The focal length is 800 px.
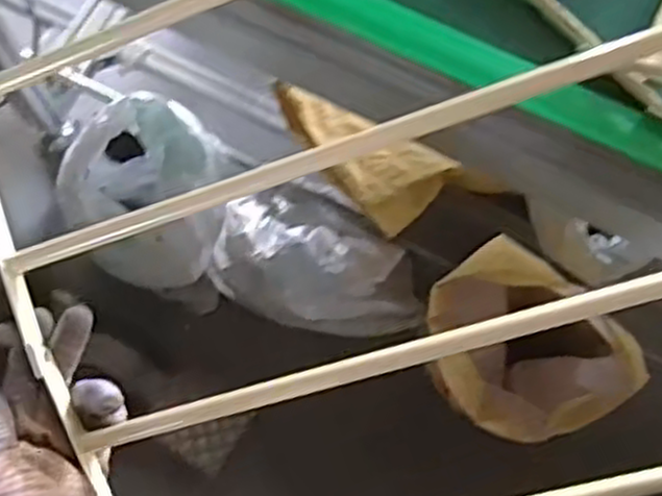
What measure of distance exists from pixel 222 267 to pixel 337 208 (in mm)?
255

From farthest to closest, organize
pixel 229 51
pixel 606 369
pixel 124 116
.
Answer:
pixel 229 51, pixel 124 116, pixel 606 369

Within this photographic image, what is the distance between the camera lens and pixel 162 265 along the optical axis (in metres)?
1.461

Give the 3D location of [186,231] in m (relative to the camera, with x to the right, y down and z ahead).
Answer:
(-0.255, -0.028, 1.406)

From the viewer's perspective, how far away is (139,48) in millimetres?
1612

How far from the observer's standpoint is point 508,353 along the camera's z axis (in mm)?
1324

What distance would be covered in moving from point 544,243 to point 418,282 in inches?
10.22

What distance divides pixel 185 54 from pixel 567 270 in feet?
2.789

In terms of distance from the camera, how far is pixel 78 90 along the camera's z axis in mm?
1560

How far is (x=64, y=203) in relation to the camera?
1.389 metres

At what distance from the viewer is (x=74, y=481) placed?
20.07 inches

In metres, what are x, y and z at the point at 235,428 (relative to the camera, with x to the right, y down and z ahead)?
(-0.165, 0.310, 1.370)

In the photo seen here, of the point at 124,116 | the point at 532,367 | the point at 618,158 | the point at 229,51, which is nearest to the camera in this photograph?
the point at 618,158

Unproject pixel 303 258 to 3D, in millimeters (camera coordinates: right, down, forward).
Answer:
(-44, 18, 1287)

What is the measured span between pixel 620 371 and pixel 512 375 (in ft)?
0.831

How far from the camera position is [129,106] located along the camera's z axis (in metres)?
1.386

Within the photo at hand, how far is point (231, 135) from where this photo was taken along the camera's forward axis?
5.600 ft

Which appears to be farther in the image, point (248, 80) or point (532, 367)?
point (248, 80)

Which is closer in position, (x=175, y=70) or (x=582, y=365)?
(x=582, y=365)

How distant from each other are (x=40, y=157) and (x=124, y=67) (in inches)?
10.07

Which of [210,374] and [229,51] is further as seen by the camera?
[229,51]

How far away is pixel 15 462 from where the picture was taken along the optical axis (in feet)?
1.601

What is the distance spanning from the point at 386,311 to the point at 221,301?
0.334m
